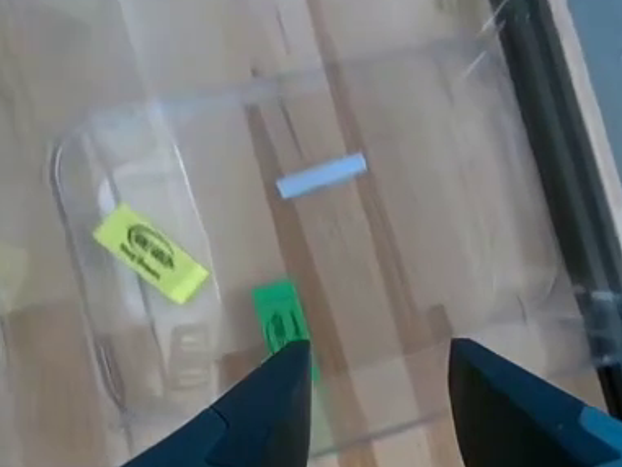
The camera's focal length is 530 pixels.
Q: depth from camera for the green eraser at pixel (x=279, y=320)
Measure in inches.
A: 9.6 inches
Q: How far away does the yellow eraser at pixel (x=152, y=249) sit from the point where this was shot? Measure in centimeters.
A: 23.9 centimeters
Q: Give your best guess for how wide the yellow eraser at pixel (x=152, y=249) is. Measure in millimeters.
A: 20 millimeters
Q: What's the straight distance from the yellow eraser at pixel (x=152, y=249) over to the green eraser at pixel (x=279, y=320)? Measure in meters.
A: 0.066 meters
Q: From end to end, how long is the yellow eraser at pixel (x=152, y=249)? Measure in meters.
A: 0.054 meters
